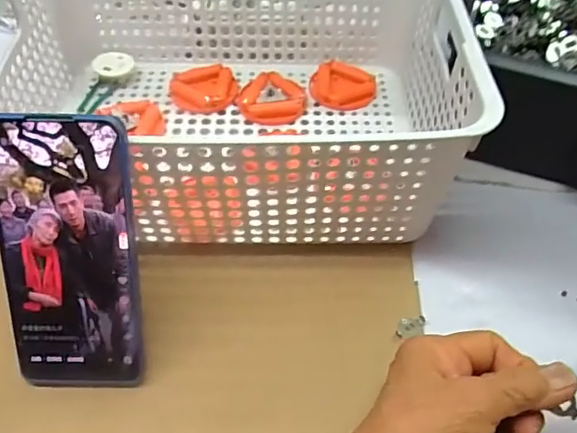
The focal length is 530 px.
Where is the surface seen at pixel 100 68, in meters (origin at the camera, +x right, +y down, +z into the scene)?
(-0.179, -0.141, 0.508)

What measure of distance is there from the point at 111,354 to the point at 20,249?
8.3cm

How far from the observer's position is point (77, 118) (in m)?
0.281

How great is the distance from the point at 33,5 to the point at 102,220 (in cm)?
25.7

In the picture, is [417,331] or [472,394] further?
[417,331]

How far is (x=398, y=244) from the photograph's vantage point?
1.344ft

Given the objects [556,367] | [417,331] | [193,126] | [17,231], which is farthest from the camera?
[193,126]

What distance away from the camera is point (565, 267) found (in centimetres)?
39.9

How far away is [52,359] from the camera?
328 millimetres

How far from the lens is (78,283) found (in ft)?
1.016

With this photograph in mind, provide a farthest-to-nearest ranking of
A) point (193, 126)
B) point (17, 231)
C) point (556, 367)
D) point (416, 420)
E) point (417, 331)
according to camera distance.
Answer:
1. point (193, 126)
2. point (417, 331)
3. point (17, 231)
4. point (556, 367)
5. point (416, 420)

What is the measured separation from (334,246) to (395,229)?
1.87 inches

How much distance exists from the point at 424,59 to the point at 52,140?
0.307 m

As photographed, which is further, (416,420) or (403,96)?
(403,96)

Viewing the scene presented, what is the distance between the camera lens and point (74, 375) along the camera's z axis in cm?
33.1

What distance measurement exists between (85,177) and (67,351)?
0.368 feet

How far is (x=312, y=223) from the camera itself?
37.6 centimetres

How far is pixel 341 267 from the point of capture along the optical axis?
39.7 cm

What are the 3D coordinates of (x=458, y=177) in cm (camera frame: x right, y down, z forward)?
(14.7, -3.4, 46.2)

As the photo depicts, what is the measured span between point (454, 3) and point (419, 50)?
0.074 meters

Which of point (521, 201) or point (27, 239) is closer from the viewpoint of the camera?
point (27, 239)

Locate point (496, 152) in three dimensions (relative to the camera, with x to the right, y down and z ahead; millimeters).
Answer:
(179, -56, 460)

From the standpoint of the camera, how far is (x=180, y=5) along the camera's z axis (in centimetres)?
50.6
